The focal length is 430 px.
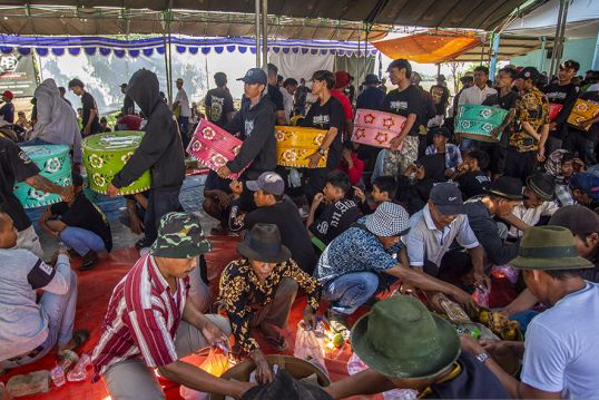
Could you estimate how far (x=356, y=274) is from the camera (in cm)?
326

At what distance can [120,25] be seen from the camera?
36.7 feet

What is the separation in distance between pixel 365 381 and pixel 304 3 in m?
8.61

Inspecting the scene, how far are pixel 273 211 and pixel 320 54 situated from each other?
13618 mm

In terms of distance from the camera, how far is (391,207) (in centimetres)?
305

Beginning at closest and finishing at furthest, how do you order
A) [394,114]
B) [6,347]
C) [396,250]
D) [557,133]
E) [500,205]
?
[6,347], [396,250], [500,205], [394,114], [557,133]

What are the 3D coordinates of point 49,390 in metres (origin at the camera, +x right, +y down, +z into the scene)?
(-1.54, 1.17, 2.51)

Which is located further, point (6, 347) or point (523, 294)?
point (523, 294)

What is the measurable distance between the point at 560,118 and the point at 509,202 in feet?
12.2

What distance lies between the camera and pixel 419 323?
152 cm

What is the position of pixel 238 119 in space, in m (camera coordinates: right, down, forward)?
(-0.67, -0.88, 4.63)

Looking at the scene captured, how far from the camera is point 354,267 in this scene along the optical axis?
3.28m

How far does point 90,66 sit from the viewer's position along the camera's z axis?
13.6 m

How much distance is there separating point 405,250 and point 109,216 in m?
3.87

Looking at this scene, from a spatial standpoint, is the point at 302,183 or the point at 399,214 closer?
the point at 399,214

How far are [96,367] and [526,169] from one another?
5.53 m

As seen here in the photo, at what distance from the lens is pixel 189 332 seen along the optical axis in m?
2.67

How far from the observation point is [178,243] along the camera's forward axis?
2.02m

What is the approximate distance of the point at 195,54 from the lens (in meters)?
13.9

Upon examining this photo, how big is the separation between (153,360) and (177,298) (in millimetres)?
376

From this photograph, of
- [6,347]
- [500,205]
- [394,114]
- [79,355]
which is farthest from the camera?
[394,114]

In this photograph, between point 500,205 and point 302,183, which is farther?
point 302,183

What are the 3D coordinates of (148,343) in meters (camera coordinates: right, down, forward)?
(-0.71, 0.67, 1.95)
